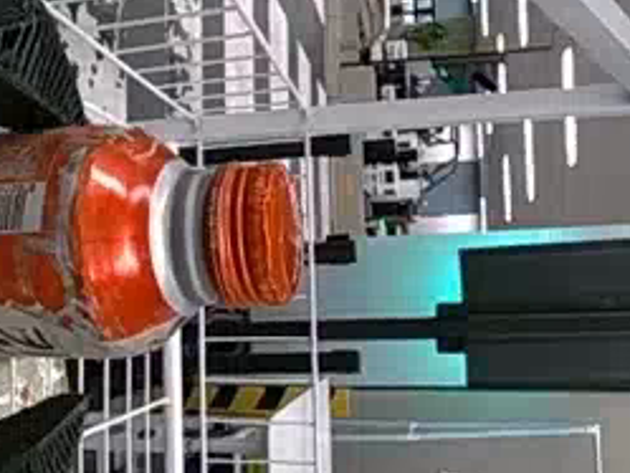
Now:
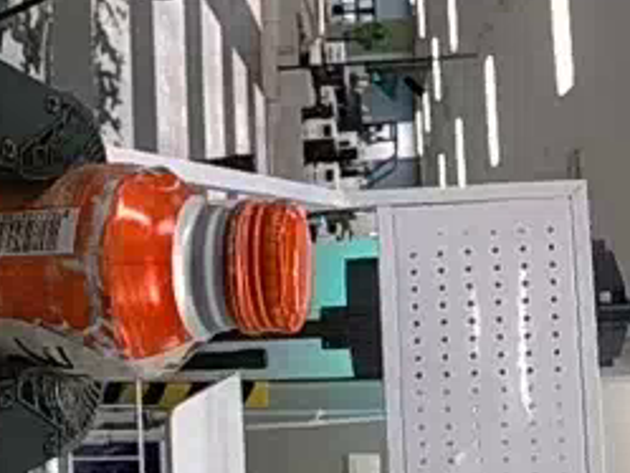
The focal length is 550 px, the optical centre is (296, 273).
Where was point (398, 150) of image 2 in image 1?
[458, 152]
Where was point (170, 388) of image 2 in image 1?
[242, 392]
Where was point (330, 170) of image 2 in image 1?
[389, 171]
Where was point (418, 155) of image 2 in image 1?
[479, 158]
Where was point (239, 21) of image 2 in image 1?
[304, 19]
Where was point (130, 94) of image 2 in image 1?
[200, 81]
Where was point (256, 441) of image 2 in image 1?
[339, 456]
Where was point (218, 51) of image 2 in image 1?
[284, 45]
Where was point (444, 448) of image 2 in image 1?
out of view
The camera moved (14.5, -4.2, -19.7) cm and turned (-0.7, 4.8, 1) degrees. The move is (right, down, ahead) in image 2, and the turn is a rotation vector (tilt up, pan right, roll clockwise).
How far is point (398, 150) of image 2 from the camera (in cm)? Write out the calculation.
Same point in image 1: (458, 152)
Lens distortion: small
With the camera's turn undone = (458, 152) rotated by (0.7, -4.8, -1) degrees = (407, 145)
Parallax in x = 407 − 398 = 9 px, too small to triangulate
Estimated depth ≈ 836.4 cm
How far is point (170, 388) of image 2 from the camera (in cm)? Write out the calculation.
Same point in image 1: (242, 392)
Lens distortion: small
With the camera's turn undone = (242, 392) rotated by (0.7, -4.8, -1) degrees = (197, 388)
Parallax in x = 197 − 170 = 27 px
Pixels from centre = 197 − 296 = -99 px
Depth = (focal length × move right − pixels from centre × move ahead) / parallax = (550 × 14.5 − (-99) × (-19.7)) / 27 = (7975 − 1950.3) / 27 = 6024.7 / 27 = 223.1 cm
